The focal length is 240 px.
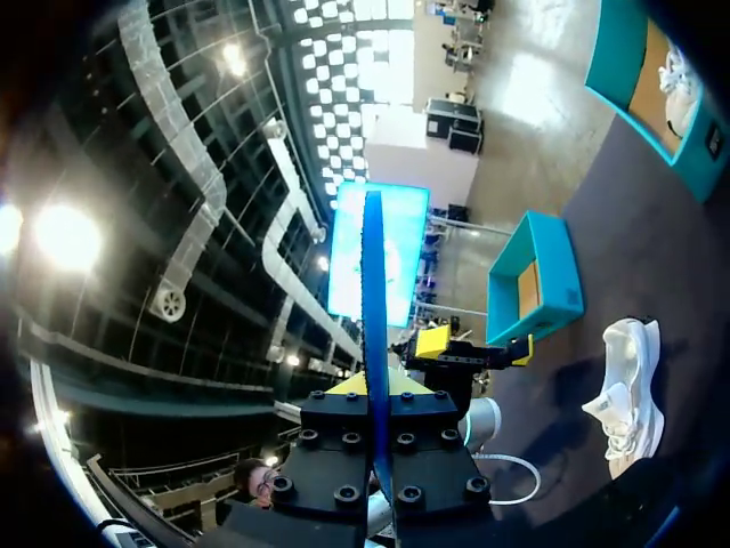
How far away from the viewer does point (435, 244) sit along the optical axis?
7.158 meters

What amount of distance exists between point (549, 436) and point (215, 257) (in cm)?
544.2

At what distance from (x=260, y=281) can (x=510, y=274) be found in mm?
5860

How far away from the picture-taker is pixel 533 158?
215.7cm

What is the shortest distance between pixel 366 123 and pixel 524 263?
7.124m

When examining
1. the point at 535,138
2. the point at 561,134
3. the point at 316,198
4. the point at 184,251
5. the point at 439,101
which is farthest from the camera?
the point at 316,198

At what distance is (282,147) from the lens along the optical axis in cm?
546.1

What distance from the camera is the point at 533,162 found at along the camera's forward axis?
2.168 metres

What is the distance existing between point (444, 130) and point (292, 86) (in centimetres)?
484.3

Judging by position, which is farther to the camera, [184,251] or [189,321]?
[189,321]

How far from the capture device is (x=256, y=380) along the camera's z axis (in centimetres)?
538.7

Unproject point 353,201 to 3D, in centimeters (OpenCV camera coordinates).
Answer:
(-19.7, -55.5, 161.3)

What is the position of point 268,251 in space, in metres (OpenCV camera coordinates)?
(-2.815, -0.728, 5.527)

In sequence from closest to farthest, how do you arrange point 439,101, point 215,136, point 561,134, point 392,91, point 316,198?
point 561,134
point 215,136
point 439,101
point 392,91
point 316,198

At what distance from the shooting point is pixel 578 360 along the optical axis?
1.337 ft

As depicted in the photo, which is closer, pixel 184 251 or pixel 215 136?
pixel 184 251

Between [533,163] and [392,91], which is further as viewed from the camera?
[392,91]

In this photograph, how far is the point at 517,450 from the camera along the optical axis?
0.529 meters

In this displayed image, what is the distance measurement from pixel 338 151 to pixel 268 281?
14.569 ft

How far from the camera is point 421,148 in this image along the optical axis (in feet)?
16.348

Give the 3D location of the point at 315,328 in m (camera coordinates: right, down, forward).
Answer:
(-2.078, 1.494, 7.305)

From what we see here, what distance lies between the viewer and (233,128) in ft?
12.684

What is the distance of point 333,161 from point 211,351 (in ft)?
20.826
